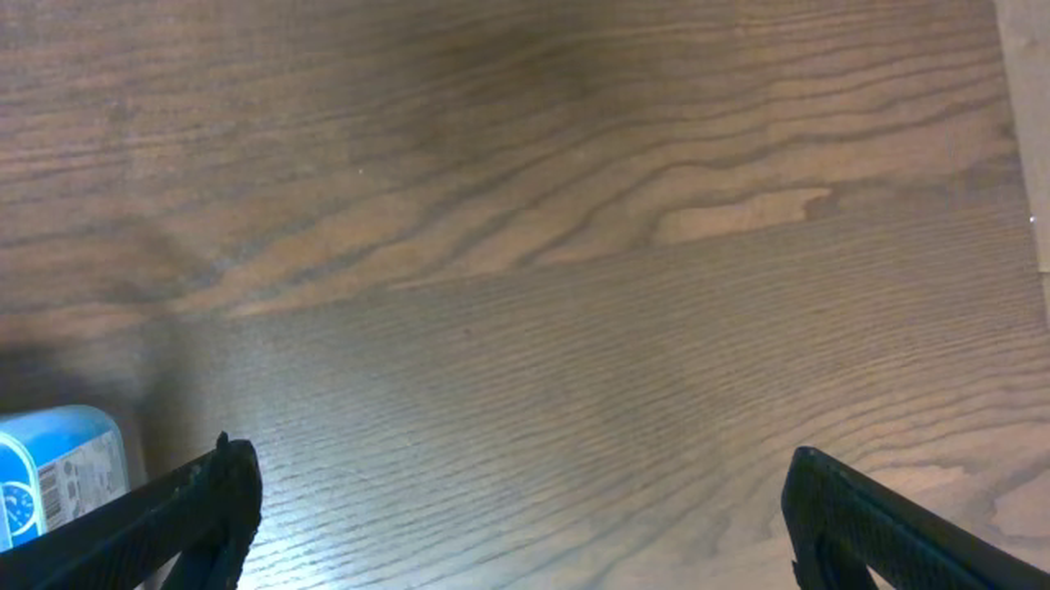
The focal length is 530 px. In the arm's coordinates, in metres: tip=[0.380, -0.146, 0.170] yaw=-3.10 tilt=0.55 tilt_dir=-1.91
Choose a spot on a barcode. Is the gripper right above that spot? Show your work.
Barcode: pixel (50, 474)
Where the gripper would land: (441, 388)
Offset right in the picture ≈ -0.146 m
Offset up in the picture ≈ -0.026 m
Picture right, in the arm's axes = (cos(yaw), sin(yaw)) = (cos(-3.10), sin(-3.10)) = (-0.999, -0.042)
Picture up, in the arm's axes = (-sin(yaw), cos(yaw)) = (0.042, -0.999)
Move = offset right × picture right + offset up × picture up = -0.146 × (-0.999, -0.042) + (-0.026) × (0.042, -0.999) = (0.145, 0.032) m
Goal = tip + move = (0.380, -0.146) + (0.145, 0.032) = (0.525, -0.114) m
Distance to move = √(0.145² + 0.032²) = 0.148 m
Lined up (within 0.02 m)? 0.148 ≥ 0.02, so no
